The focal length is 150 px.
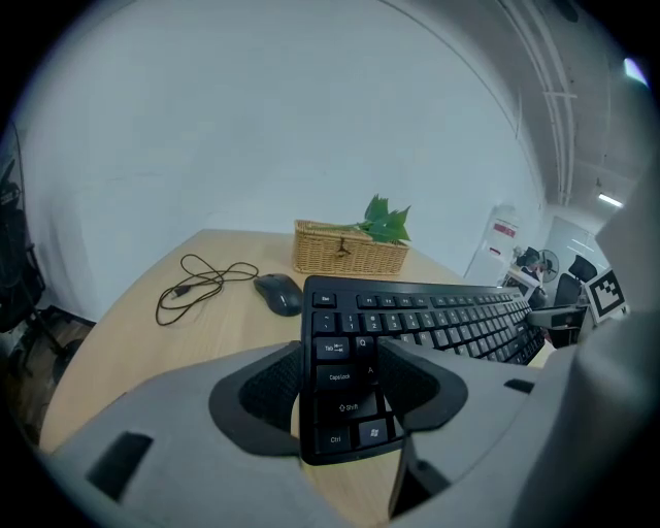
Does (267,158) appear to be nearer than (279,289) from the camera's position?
No

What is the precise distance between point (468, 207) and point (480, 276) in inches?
27.60

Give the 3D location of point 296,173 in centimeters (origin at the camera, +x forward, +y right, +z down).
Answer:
(50.2, -13.8, -32.5)

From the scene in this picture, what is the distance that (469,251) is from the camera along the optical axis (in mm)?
1036

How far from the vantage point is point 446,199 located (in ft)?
2.42

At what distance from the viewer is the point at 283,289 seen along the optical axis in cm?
23.4

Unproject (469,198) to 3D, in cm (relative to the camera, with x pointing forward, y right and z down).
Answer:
(79.4, 88.6, -43.7)

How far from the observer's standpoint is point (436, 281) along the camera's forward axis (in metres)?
0.46

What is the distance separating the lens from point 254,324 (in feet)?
0.64

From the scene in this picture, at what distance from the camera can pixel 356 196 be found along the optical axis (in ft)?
1.97

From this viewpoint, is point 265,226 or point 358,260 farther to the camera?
point 265,226

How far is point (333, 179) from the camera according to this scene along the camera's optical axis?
0.55 metres

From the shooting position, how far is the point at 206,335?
0.16 metres

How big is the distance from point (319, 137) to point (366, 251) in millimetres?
448

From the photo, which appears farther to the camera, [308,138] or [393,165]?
[393,165]

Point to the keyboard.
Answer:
(411, 326)

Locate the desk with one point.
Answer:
(156, 339)

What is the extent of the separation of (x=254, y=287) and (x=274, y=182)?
16.06 inches

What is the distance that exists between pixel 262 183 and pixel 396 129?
0.58 m
